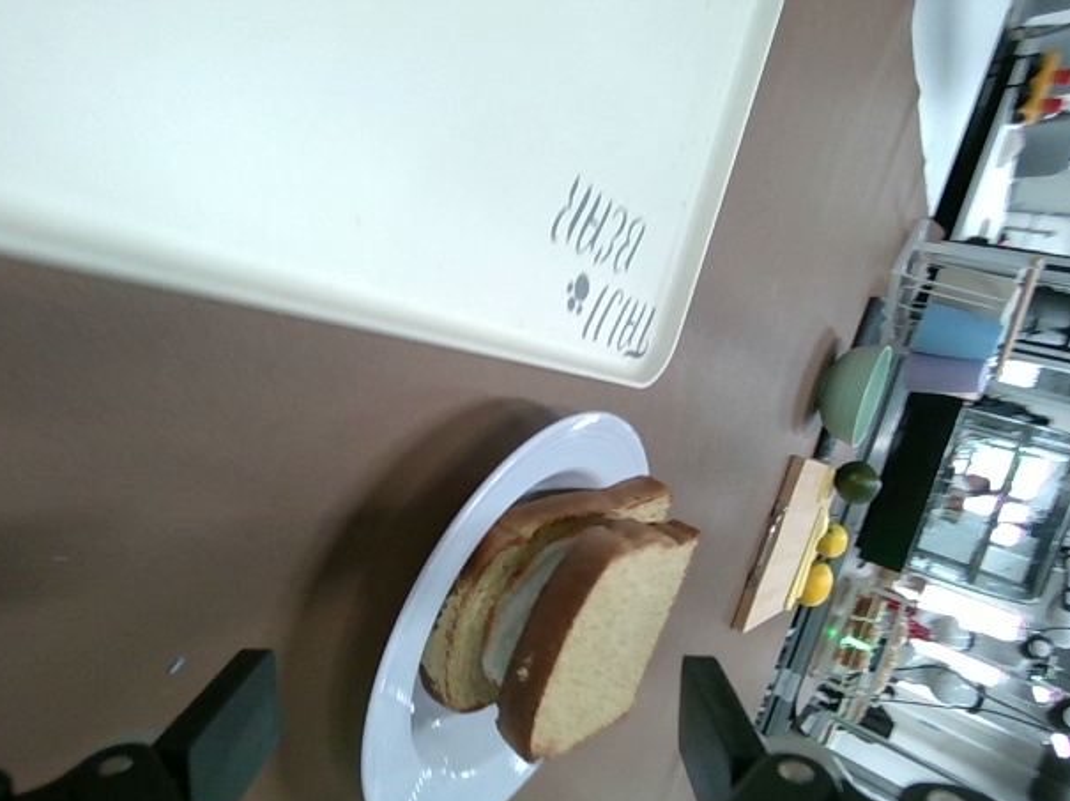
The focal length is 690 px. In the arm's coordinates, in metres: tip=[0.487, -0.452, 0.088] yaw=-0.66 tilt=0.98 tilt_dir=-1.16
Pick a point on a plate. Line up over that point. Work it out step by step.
Plate: pixel (420, 745)
Going straight down, the gripper lands at: (242, 541)
Error right in the picture ≈ 0.043 m
Error up in the picture ≈ -0.129 m
Picture right, in the arm's axes = (cos(yaw), sin(yaw)) = (cos(-0.66), sin(-0.66)) = (0.790, -0.613)
Picture up, in the arm's axes = (-sin(yaw), cos(yaw)) = (0.613, 0.790)
Move = error right × picture right + error up × picture up = 0.043 × (0.790, -0.613) + (-0.129) × (0.613, 0.790) = (-0.045, -0.128) m
New position = tip + move = (0.487, -0.452) + (-0.045, -0.128) = (0.442, -0.580) m
Distance to move = √((-0.045)² + (-0.128)²) = 0.136 m
Lined up to begin with (within 0.02 m)? 0.136 ≥ 0.02, so no
